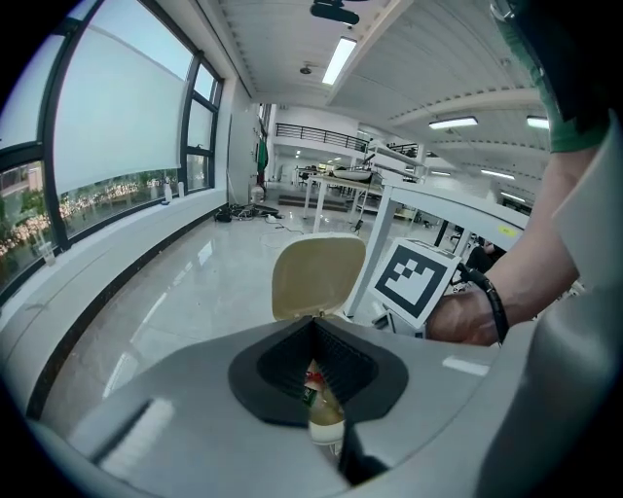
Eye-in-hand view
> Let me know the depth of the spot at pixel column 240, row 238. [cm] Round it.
Roughly 157 centimetres from the viewpoint.
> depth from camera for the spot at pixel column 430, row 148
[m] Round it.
3.49 metres.
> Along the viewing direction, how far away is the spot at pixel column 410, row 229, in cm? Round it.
I'd estimate 348 centimetres.
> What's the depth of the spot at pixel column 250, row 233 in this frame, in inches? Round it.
Close to 68 inches.
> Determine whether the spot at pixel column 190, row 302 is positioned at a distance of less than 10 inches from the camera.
No
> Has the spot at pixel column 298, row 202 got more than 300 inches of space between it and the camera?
No
